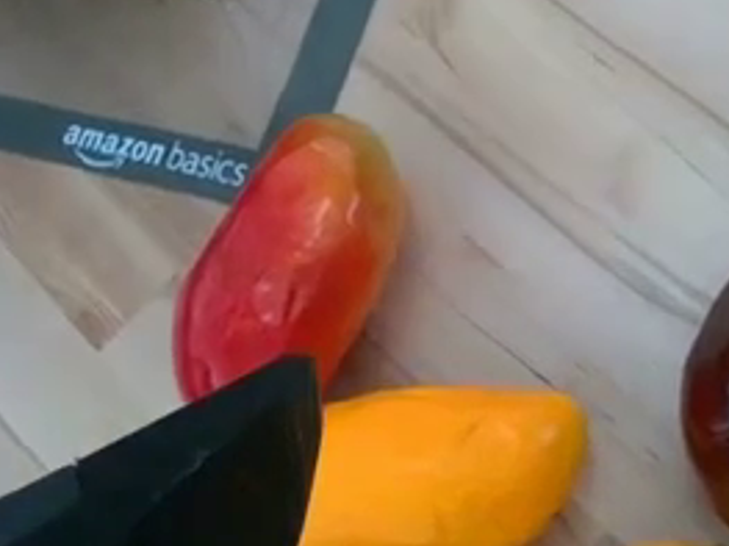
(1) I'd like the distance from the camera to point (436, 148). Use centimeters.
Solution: 35.8 centimeters
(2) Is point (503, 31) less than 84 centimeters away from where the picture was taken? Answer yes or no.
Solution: yes
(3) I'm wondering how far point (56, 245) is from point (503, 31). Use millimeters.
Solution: 205 millimeters
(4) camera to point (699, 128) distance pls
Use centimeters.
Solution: 32.2 centimeters
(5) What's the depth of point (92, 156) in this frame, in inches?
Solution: 16.3 inches
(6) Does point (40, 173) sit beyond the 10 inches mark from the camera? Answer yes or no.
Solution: yes
